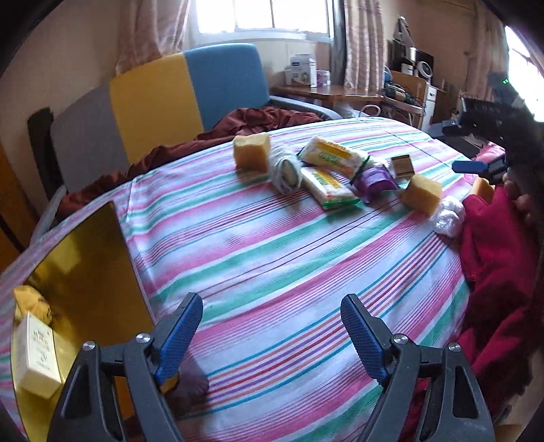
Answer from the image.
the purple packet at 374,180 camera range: 256 mm
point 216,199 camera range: 298 mm
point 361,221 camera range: 246 mm
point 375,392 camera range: 114 mm
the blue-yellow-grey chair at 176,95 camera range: 700 mm
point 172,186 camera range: 337 mm
